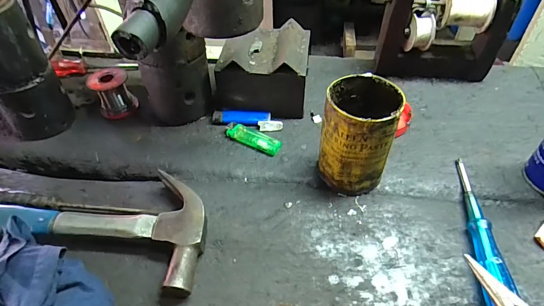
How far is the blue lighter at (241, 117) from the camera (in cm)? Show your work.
Edge pixels: (212, 116), (270, 118)
Real size ≈ 8.1 cm
Apparent size = √((270 − 212)² + (118 − 116)²) = 58 px
Focal length ≈ 350 px
Distance = focal length × real size / apparent size = 350 × 8.1 / 58 = 48.9 cm
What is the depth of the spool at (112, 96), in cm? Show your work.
Edge pixels: (101, 69), (125, 117)
Real size ≈ 7.7 cm
Apparent size = √((125 − 101)² + (117 − 69)²) = 54 px
Distance = focal length × real size / apparent size = 350 × 7.7 / 54 = 49.9 cm
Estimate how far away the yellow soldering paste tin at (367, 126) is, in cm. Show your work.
Edge pixels: (373, 73), (335, 191)
Real size ≈ 13.6 cm
Apparent size = √((373 − 335)² + (191 − 73)²) = 124 px
Distance = focal length × real size / apparent size = 350 × 13.6 / 124 = 38.4 cm
